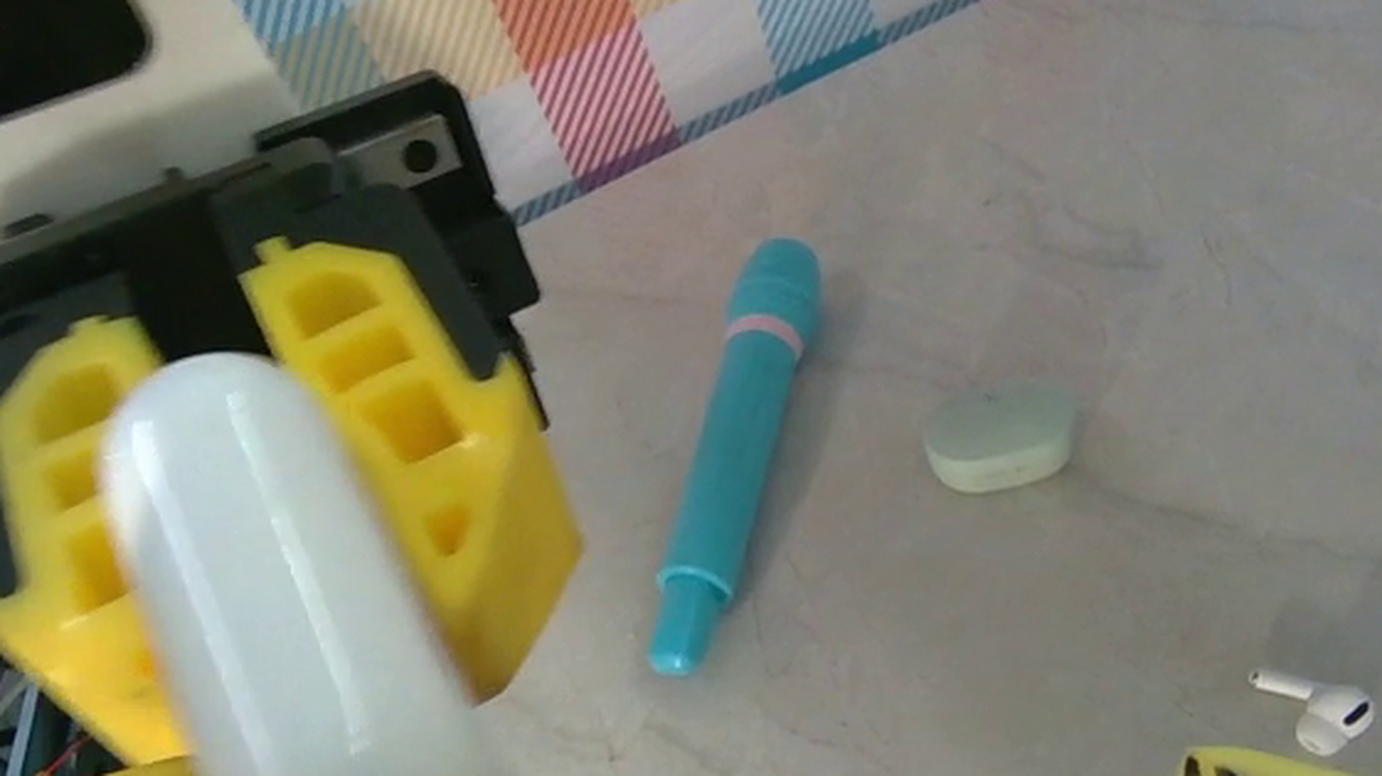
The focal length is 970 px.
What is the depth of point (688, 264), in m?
0.58
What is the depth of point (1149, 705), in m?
0.31
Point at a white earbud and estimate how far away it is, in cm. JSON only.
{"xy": [1336, 718], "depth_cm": 28.3}
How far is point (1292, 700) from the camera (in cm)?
30.1
